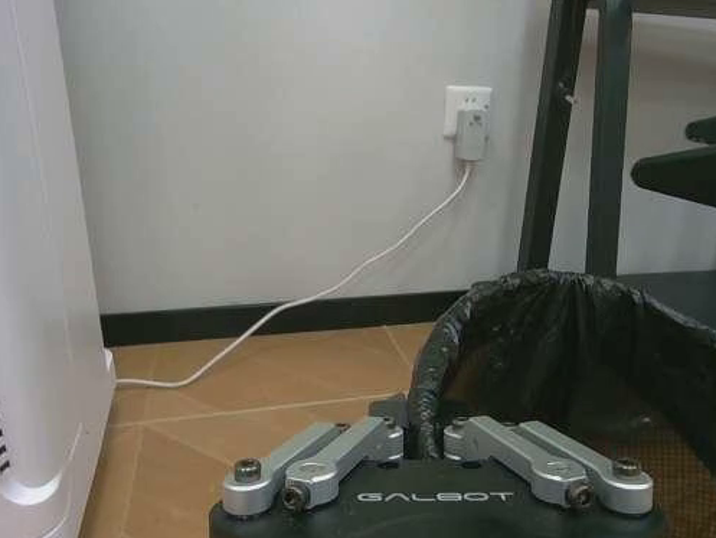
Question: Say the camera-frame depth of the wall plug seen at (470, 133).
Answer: 96.0 cm

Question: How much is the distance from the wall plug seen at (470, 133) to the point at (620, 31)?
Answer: 28.8 cm

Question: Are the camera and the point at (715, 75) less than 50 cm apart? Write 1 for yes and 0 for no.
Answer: 0

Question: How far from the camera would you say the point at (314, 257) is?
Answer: 101.3 cm

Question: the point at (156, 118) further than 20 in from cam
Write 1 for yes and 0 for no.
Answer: 1

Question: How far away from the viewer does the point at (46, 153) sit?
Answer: 51.0 cm

